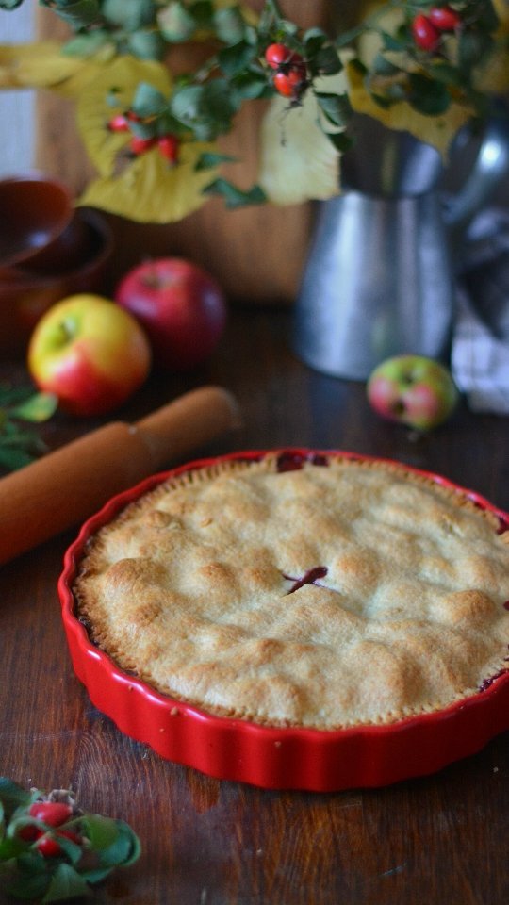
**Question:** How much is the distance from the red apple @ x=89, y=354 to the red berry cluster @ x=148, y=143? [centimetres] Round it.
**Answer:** 13 centimetres

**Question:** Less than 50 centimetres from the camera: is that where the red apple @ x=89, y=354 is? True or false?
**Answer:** False

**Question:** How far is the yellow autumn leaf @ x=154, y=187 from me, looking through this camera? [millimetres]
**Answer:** 927 millimetres

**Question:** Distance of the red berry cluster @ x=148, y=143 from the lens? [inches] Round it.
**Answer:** 35 inches

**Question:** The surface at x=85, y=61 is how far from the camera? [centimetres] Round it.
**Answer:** 92 centimetres

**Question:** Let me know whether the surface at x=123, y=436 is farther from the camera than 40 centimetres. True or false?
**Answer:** True

